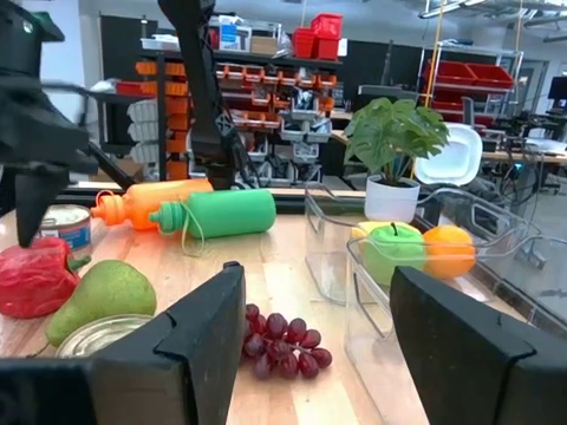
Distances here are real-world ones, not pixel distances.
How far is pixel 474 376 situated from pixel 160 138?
112.14 inches

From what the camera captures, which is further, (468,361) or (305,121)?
(305,121)

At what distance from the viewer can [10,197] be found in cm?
65.5

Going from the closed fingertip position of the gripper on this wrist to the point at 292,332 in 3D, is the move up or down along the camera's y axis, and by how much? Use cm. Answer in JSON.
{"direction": "down", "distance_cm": 9.0}

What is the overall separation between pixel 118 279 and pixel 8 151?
13.3 cm

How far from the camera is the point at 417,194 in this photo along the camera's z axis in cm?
69.3

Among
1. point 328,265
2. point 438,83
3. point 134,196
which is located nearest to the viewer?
point 328,265

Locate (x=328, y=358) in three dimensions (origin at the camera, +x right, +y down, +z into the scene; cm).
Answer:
(4.0, 12.9, 33.8)

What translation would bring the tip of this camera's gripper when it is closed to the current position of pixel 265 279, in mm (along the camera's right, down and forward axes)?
(-34, 68, 392)

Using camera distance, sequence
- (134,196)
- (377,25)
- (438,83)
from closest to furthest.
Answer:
1. (134,196)
2. (438,83)
3. (377,25)

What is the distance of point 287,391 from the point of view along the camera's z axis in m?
0.32

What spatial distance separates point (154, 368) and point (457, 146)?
7.962 feet

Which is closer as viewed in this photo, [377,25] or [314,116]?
[314,116]

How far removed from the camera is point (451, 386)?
75 mm

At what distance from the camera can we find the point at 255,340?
1.108 feet

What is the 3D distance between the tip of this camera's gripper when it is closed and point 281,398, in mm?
243

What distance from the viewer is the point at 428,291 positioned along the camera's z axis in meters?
0.09

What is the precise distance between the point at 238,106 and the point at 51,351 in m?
2.10

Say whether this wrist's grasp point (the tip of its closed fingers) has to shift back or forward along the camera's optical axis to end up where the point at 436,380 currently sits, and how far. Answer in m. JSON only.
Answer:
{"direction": "back", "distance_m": 0.029}

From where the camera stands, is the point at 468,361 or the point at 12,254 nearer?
the point at 468,361

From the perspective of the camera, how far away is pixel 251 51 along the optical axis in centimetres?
230.2

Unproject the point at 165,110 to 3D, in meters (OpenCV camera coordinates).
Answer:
(-0.821, -0.712, 2.658)

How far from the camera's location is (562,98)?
4.66 meters

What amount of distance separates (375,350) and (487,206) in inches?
14.62

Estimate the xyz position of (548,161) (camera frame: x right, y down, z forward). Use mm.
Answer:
(1795, -348, 2592)

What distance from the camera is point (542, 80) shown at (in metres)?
4.81
